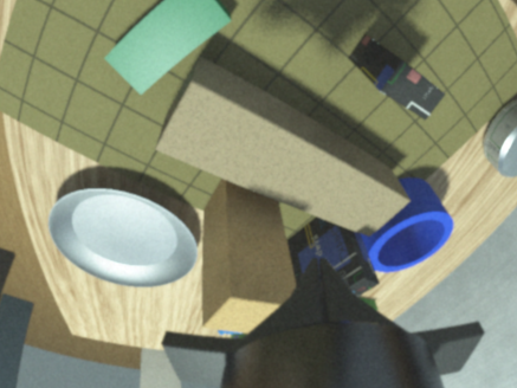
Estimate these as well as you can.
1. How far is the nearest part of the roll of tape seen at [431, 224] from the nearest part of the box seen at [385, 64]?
11 centimetres
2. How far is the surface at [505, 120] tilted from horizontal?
90°
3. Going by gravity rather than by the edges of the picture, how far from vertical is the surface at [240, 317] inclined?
90°
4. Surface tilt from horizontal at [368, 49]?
90°
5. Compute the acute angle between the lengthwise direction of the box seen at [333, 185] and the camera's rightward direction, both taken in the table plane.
33°
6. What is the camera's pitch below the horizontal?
46°
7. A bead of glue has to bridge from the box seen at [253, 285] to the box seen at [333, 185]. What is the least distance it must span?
2 centimetres
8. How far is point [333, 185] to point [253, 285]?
9 centimetres
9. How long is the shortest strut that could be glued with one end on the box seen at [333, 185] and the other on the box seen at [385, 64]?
5 centimetres
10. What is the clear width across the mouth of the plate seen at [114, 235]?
15 centimetres
